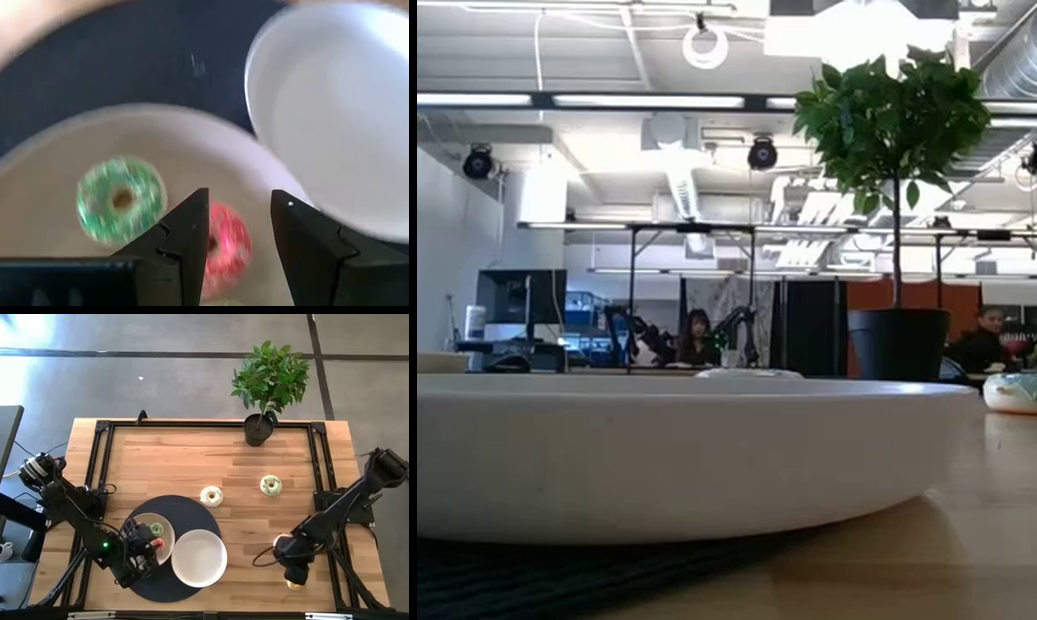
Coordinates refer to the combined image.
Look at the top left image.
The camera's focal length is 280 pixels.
Question: Which would the camera see as farther away: the point at (217, 39) or the green donut at (120, 197)?
Answer: the point at (217, 39)

Question: What is the depth separation between the point at (260, 228) and the point at (33, 58), the farther of the two, in inches?
Answer: 1.8 in

Question: How much further away from here is the point at (221, 27) than the point at (318, 256), in inches?
Answer: 6.7 in

Question: Seen from the camera, which is farther off, the point at (223, 56) or the point at (372, 224)?
Answer: the point at (223, 56)

Question: Measure how far the green donut at (120, 197) and the point at (372, 224) are from each other. [inches]
Answer: 6.3 in

Question: Report the point-to-point distance between the point at (260, 228) and the point at (223, 56). [inches]
Answer: 5.5 in

Question: dist the point at (221, 27) to the point at (33, 58), in inches?
Answer: 5.8 in

